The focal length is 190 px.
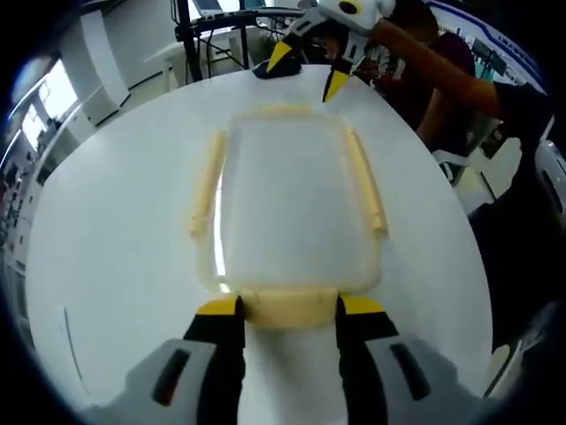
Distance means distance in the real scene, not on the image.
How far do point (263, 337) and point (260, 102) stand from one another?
0.281 m

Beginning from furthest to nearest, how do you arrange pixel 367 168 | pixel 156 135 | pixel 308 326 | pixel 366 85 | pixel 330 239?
pixel 366 85 > pixel 156 135 > pixel 367 168 > pixel 330 239 > pixel 308 326

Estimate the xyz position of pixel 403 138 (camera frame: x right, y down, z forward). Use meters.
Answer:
(0.160, -0.100, 0.204)

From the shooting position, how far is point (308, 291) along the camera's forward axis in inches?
4.60

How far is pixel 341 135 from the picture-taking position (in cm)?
19.9

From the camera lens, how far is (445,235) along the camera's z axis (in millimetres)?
141

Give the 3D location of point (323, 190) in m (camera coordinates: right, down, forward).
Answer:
(0.033, -0.019, 0.164)

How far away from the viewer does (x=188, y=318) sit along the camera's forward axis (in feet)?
0.377

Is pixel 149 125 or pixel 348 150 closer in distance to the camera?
pixel 348 150

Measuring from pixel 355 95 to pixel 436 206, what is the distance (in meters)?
0.220

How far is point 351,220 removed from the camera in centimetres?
15.0

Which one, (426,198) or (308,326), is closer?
(308,326)

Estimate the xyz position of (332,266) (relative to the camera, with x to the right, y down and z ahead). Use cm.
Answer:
(3.5, 4.1, 13.3)

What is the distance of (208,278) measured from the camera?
129mm

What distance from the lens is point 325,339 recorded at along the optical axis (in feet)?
0.358

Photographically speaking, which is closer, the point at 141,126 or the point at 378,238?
the point at 378,238

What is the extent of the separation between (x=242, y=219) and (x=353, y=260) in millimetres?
95

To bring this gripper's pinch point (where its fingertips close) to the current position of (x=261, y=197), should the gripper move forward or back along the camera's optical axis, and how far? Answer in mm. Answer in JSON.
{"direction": "forward", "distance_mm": 37}

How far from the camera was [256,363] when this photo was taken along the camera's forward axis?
0.101 meters

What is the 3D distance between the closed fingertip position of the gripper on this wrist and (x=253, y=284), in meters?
0.022

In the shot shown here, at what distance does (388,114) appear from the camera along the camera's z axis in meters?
0.230

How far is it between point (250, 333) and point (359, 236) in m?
0.113

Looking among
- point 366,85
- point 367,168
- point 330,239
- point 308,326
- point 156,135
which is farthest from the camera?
point 366,85

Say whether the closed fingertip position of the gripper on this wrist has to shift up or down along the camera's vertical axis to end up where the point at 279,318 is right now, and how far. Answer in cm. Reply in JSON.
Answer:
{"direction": "down", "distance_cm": 2.0}

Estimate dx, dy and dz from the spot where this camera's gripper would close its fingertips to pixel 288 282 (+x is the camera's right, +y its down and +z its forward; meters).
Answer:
(0.004, 0.000, 0.004)

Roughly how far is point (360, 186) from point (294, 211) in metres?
0.069

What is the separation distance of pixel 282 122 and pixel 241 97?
10.2 centimetres
